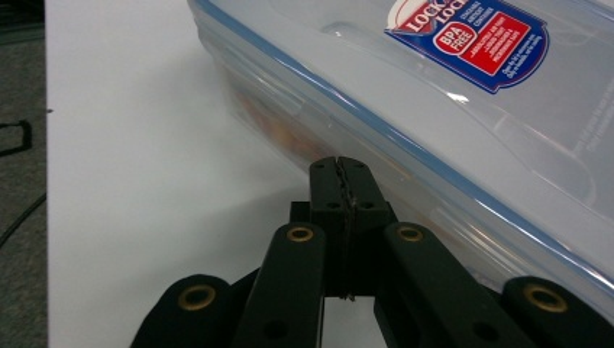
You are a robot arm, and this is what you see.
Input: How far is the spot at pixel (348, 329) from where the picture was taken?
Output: 5.1 in or so.
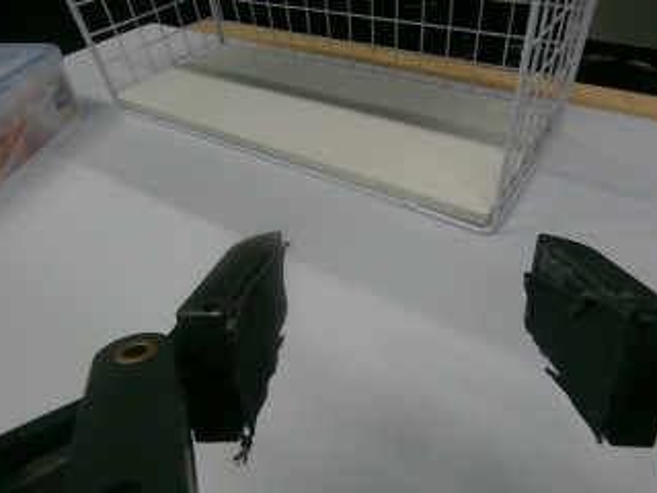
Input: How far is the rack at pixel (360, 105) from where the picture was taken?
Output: 15.6 in or so.
